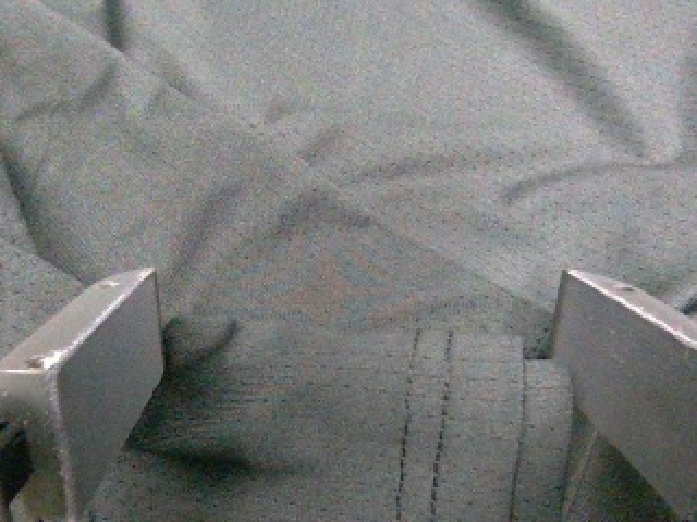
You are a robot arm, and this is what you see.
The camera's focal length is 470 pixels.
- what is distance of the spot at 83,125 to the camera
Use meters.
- about 0.14 m
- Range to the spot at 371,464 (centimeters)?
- about 9 cm
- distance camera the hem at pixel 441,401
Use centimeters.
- about 9 cm
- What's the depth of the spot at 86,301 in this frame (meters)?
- about 0.08 m
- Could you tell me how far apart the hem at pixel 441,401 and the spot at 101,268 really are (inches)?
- about 3 in
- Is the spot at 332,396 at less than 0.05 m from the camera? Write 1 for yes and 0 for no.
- 0
